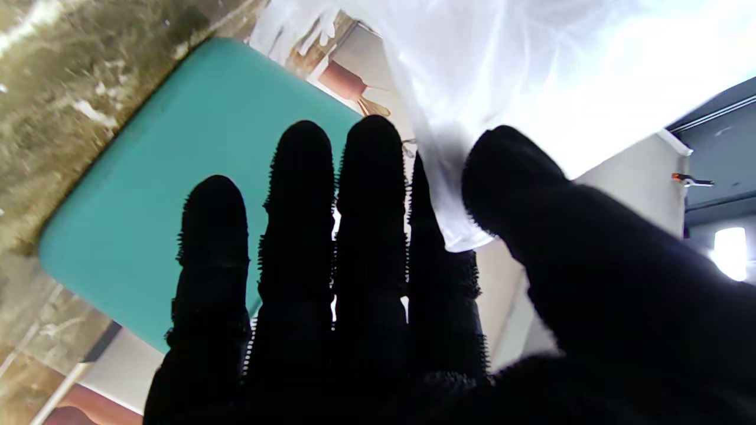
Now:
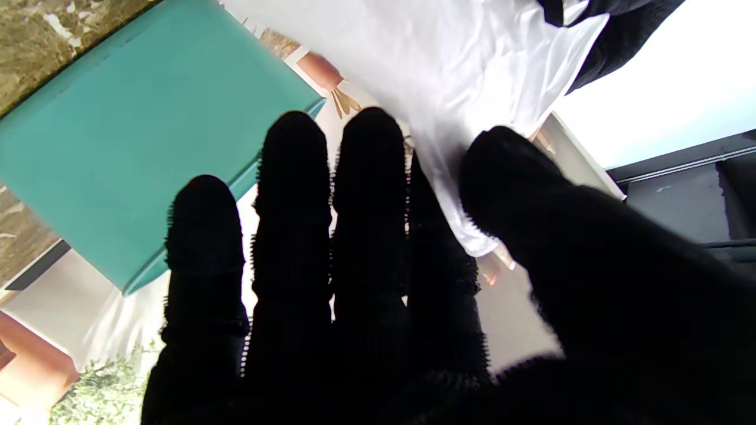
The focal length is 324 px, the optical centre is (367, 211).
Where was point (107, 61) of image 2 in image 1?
[146, 135]
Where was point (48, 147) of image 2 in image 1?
[102, 242]
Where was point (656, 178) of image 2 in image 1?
[712, 121]
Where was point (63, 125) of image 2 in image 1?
[113, 215]
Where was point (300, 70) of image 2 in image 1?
[323, 86]
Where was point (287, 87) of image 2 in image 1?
[337, 121]
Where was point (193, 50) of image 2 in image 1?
[231, 103]
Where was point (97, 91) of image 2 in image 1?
[141, 171]
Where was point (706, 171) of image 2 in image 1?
out of view
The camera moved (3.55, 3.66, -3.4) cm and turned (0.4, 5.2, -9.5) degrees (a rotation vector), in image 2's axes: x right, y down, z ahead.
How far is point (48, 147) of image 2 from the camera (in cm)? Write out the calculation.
In image 1: (102, 242)
Lens distortion: small
Corrected for the turn = (102, 242) rotated by (-0.4, -5.2, 9.5) degrees = (47, 196)
Parallax in y = 196 - 147 = 49 px
Pixels from centre = 196 - 211 = -15 px
Depth = (focal length × move down - pixels from centre × move ahead) / parallax = (324 × 3.66 - (-15) × (-3.4)) / 49 = (1185.84 - 51) / 49 = 1134.84 / 49 = 23.2 cm
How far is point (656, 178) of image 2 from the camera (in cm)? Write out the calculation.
In image 1: (712, 121)
Lens distortion: too large to triangulate
Depth by eye ≈ 256.9 cm
